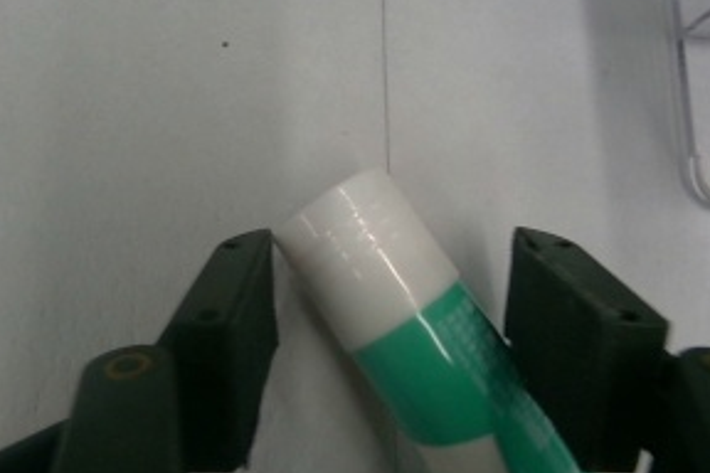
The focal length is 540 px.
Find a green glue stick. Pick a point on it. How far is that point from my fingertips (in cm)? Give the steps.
Where the fingertips would meet: pixel (386, 281), depth: about 11.2 cm
Green glue stick: pixel (375, 272), depth: about 9.1 cm
Forward = object depth - fingertip depth = 9.1 - 11.2 = -2.1 cm
Right of the fingertips: about -0.3 cm
Down from the fingertips: about -0.3 cm
Distance = sqrt(forward^2 + right^2 + down^2) = sqrt((-2.1)^2 + (-0.3)^2 + (-0.3)^2) = 2.1 cm
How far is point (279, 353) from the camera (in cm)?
11.2
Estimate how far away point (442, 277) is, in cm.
9.3
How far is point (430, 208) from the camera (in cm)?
11.8
